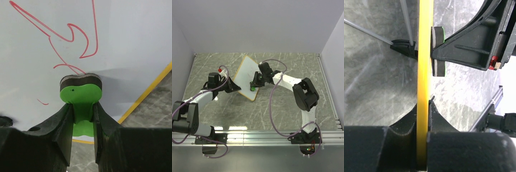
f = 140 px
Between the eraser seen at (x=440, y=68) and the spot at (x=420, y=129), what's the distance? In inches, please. 5.7
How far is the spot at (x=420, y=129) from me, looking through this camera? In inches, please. 2.9
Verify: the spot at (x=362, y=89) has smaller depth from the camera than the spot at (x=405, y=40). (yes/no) Yes.
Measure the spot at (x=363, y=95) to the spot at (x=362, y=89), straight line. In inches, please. 0.4
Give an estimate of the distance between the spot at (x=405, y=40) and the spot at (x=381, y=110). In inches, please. 4.8
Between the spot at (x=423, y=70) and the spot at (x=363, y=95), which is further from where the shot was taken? spot at (x=363, y=95)
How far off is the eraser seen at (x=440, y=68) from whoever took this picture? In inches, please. 8.3
